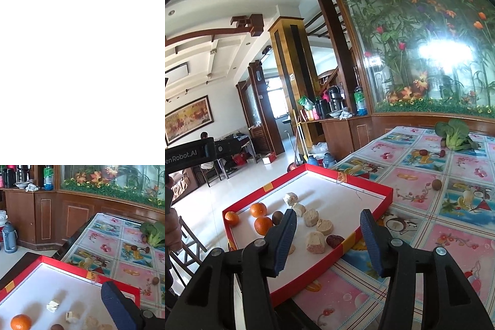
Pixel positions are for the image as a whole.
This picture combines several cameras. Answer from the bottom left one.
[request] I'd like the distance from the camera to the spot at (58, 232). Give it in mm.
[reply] 1684 mm
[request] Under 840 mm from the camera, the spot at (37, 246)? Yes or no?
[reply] No
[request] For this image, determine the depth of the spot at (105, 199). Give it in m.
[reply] 1.364 m
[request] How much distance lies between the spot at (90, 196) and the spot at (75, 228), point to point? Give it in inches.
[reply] 15.2 in
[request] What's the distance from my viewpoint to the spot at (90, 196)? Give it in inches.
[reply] 54.5 in
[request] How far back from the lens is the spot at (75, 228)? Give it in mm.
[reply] 1599 mm
